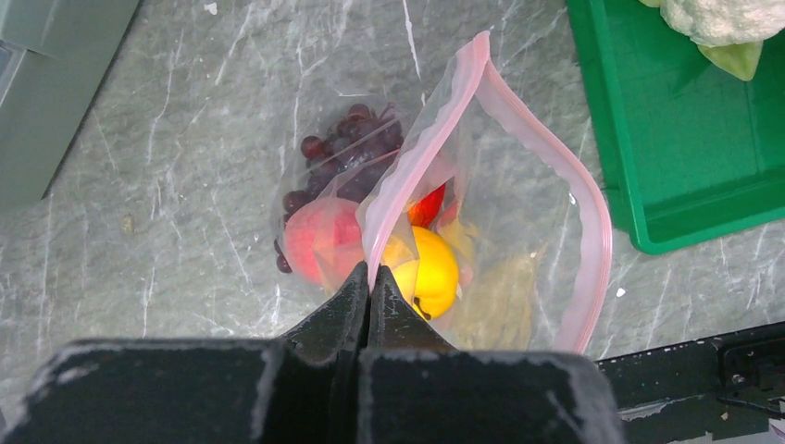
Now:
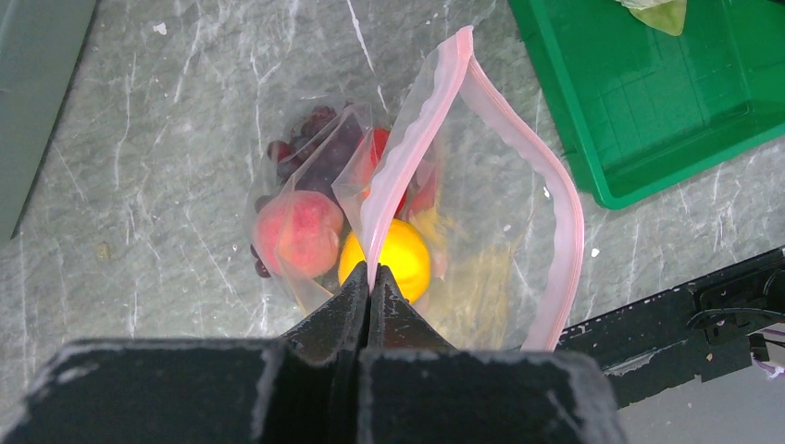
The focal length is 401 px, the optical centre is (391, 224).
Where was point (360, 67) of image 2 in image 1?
[407, 71]
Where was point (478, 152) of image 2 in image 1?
[515, 174]
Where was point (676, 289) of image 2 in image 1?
[700, 342]
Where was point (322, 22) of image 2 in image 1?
[374, 21]
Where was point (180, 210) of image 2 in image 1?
[207, 193]
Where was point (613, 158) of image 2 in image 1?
[656, 198]
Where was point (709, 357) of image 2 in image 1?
[724, 416]
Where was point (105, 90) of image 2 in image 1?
[149, 63]
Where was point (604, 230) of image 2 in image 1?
[633, 271]
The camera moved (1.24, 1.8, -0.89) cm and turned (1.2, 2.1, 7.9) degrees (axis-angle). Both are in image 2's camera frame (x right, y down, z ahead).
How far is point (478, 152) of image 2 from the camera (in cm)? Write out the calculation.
Match in image 1: (515, 174)
Lens distortion: small
Without the rotation = (515, 174) rotated by (-1.2, -2.1, -7.9) degrees = (491, 168)
Shift in y = 168 - 152 = 16 px
Pixels from centre = 168 - 224 = -56 px
Depth = (focal length × move down - pixels from centre × move ahead) / shift = (401 × 1.8 - (-56) × (-0.89)) / 16 = (721.8 - 49.84) / 16 = 671.96 / 16 = 42.0 cm
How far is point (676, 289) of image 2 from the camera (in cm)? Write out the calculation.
Match in image 1: (700, 342)
Lens distortion: small
Without the rotation = (700, 342) rotated by (-1.2, -2.1, -7.9) degrees = (692, 306)
Shift in y = 306 - 289 = 17 px
Pixels from centre = 306 - 224 = 82 px
Depth = (focal length × move down - pixels from centre × move ahead) / shift = (401 × 1.8 - 82 × (-0.89)) / 17 = (721.8 - (-72.98)) / 17 = 794.78 / 17 = 46.8 cm
